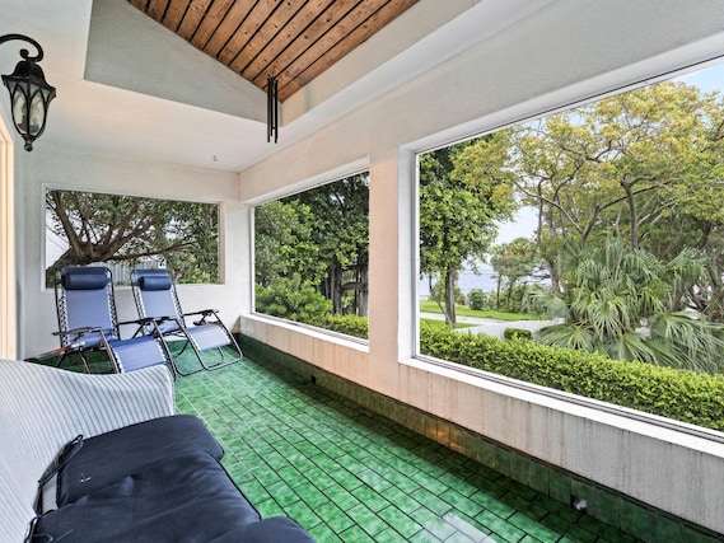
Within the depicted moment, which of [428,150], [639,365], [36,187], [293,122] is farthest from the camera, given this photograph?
[36,187]

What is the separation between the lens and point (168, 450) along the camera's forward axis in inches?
71.2

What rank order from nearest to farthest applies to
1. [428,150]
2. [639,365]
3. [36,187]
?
[639,365], [428,150], [36,187]

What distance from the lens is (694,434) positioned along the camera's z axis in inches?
72.1

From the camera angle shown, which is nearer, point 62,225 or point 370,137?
point 370,137

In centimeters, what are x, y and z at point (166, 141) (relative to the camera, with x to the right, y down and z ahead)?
(-237, -158, 481)

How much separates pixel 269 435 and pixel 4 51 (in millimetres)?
3249

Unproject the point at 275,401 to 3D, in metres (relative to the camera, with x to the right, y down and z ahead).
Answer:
(-0.84, 1.27, 3.82)

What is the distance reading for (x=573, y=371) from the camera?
92.2 inches

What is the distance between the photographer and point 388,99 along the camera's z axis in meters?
3.29

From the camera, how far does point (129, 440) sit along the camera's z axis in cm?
190

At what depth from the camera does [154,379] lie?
2.24 meters

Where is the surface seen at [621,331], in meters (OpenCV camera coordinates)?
(1.50, 0.34, 2.18)

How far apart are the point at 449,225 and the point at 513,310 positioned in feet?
2.97

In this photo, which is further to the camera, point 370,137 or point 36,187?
point 36,187

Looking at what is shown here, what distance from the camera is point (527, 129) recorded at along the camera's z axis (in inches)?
101

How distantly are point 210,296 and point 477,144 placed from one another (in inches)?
189

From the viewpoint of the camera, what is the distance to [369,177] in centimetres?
359

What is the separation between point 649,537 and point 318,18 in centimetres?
389

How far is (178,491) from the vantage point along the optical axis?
1.53 meters

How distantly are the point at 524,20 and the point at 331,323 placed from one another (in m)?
3.41

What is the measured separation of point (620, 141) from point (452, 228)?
4.35ft

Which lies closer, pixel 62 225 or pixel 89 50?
pixel 89 50
